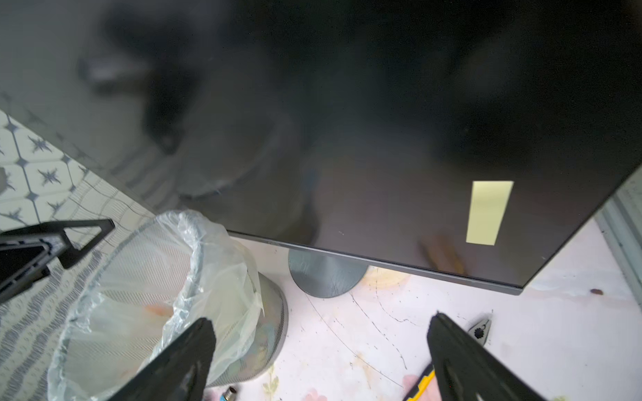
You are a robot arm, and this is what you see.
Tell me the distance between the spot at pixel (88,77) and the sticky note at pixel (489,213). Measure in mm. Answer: Estimated: 326mm.
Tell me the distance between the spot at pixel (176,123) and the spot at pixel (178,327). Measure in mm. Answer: Estimated: 198mm.
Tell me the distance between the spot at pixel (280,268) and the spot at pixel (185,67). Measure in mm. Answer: Estimated: 475mm.
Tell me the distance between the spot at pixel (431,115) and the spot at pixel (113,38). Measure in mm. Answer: Estimated: 201mm.
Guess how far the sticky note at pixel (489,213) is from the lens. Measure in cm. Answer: Estimated at 16.2cm.
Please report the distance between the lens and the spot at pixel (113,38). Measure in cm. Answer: I'd estimate 14.6cm.
